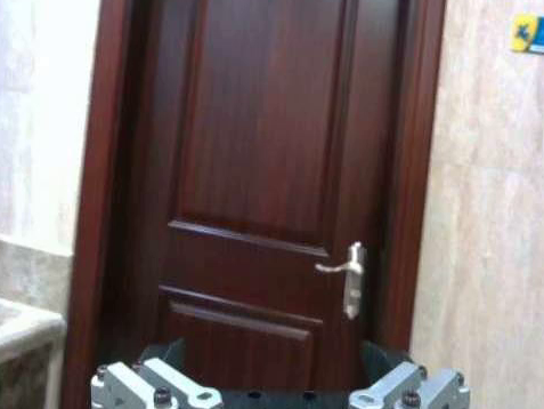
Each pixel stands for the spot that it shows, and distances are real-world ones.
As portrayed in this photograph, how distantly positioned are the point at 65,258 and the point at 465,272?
964mm

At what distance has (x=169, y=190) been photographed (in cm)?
102.0

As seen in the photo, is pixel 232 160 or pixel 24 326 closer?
pixel 24 326

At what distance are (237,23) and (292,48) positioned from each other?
0.159 meters

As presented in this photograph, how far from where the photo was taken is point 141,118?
1031 mm

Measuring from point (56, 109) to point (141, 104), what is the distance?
21.5 cm

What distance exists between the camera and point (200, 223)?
39.85 inches

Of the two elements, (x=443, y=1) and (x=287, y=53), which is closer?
(x=443, y=1)

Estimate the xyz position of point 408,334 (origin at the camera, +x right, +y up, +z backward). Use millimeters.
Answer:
(309, -221, -853)

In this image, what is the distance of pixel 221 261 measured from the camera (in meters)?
1.004

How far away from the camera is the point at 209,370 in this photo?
39.04 inches

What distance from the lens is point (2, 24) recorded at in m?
0.961

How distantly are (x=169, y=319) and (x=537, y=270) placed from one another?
0.902 metres

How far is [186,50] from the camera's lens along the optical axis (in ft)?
3.398

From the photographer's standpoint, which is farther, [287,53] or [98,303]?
[287,53]

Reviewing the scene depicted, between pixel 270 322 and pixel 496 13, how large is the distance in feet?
2.551

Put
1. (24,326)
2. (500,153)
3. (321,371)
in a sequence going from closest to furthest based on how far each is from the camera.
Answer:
1. (24,326)
2. (500,153)
3. (321,371)

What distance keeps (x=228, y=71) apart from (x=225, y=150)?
162mm

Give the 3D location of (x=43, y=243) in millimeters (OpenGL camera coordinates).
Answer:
(-586, -76, -923)

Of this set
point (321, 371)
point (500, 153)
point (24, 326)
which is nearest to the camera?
point (24, 326)

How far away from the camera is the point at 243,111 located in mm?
1020

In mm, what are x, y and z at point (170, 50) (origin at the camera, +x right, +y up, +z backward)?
(-284, 319, -1037)

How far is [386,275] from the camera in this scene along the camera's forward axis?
884 mm
